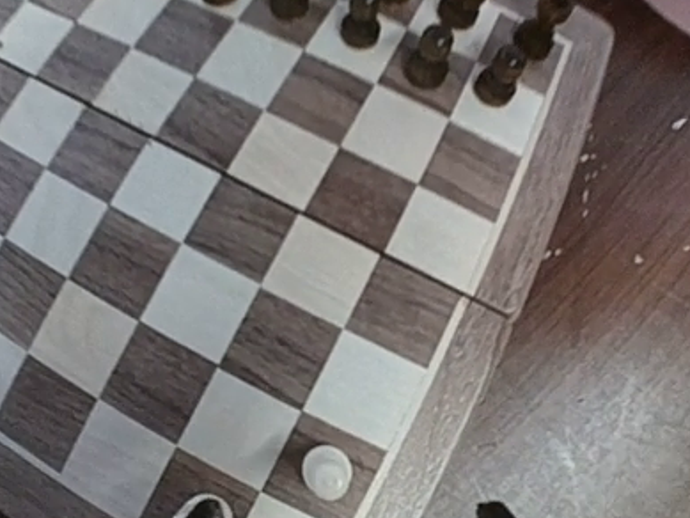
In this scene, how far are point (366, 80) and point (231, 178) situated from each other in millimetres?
63

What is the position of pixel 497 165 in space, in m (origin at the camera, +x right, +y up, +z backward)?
(0.056, 0.034, -0.212)

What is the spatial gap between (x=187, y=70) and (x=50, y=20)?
69 millimetres

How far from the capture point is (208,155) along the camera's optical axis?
0.205m

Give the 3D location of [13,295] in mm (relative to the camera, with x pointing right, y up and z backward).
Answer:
(-117, -14, -189)

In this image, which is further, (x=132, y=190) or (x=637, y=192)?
(x=637, y=192)

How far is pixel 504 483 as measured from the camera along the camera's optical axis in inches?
8.27

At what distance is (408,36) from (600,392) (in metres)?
0.161

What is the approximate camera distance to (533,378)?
0.220 meters

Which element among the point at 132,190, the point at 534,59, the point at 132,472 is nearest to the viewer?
the point at 132,472

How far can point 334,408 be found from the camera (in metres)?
0.189

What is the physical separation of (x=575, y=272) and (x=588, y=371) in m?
0.041

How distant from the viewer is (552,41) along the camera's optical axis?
0.710 feet

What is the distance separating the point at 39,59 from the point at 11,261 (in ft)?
0.273

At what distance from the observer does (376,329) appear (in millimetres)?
195

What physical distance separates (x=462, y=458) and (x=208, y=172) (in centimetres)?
13.9

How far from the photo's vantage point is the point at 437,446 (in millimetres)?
188

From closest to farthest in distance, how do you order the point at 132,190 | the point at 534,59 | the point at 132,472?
the point at 132,472, the point at 132,190, the point at 534,59

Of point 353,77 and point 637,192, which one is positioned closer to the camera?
point 353,77

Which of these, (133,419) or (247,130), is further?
(247,130)

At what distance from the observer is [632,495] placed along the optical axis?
21.1 cm

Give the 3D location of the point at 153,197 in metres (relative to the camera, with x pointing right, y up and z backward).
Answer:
(-0.067, 0.021, -0.200)

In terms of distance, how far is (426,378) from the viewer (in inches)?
7.58
